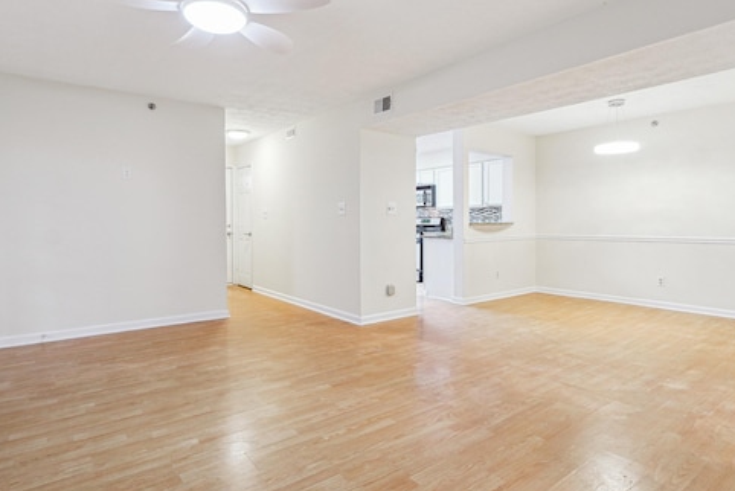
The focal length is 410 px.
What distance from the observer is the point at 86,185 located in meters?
3.97

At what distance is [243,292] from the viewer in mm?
6768

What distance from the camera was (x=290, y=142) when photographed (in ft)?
18.7

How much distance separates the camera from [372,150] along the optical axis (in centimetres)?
465

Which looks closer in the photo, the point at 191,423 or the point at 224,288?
the point at 191,423

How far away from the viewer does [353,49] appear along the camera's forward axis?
3190 mm

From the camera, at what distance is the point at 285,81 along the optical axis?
3.88 meters

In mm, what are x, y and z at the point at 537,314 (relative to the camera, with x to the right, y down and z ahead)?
(2068, 838, 5300)

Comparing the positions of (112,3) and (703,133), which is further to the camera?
(703,133)

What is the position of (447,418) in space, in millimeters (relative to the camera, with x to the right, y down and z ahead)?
(456, 1002, 2503)

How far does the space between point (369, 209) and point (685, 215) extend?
4111 millimetres

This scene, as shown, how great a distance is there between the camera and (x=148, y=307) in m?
4.40

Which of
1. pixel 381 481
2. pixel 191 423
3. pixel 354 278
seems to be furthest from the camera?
pixel 354 278

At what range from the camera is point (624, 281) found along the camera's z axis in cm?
608

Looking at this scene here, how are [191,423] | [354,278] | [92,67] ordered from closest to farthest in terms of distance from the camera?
[191,423] < [92,67] < [354,278]

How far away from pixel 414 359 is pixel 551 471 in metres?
1.61

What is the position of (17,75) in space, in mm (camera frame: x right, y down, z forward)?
(-3239, -1574, 3552)

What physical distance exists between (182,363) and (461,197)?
161 inches

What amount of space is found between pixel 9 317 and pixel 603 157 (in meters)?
7.43

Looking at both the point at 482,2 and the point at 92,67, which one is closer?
the point at 482,2

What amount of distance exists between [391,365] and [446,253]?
3044 mm

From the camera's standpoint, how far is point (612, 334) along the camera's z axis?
441cm

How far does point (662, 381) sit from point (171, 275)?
14.9 feet
